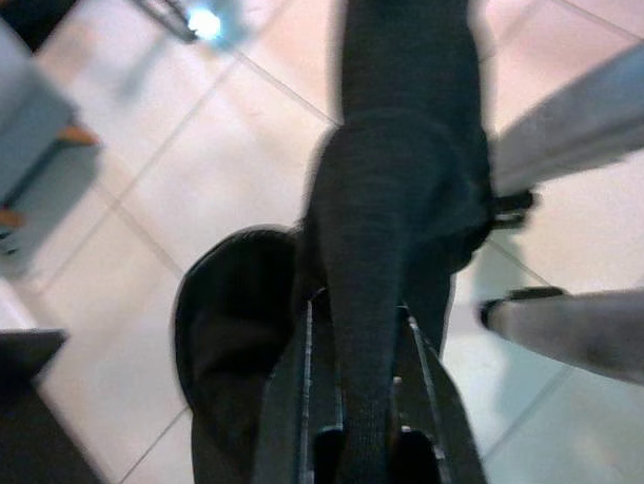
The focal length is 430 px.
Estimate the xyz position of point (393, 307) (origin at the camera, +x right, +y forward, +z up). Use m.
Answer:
(0.013, 0.079, -0.012)

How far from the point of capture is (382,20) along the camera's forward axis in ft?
0.415

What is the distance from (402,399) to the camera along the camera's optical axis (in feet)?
0.227

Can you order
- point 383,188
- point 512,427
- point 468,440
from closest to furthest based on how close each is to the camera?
point 468,440 → point 383,188 → point 512,427

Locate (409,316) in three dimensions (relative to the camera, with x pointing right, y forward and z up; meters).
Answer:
(0.017, 0.086, -0.015)

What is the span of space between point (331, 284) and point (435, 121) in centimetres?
5.8

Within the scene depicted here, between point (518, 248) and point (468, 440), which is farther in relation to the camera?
point (518, 248)

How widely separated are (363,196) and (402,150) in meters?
0.018

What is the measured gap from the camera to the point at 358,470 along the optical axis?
6.5cm

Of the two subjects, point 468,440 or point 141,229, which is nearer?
point 468,440

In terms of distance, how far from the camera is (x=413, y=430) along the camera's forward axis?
2.54 inches

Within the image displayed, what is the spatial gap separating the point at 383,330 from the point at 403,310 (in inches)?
0.51

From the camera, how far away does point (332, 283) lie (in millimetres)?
83

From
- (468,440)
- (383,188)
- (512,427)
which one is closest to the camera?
(468,440)

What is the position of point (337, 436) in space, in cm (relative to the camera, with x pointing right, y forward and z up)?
(0.2, 6.5, -2.9)

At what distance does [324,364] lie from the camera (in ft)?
0.244

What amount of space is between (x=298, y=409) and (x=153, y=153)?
1.090 metres

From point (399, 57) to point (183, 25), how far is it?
1177mm

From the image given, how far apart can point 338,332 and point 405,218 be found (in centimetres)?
2.9

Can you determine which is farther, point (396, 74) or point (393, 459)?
point (396, 74)

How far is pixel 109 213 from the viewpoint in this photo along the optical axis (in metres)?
1.041

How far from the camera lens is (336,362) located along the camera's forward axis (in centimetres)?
7.5

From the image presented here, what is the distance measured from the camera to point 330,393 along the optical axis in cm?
6.9
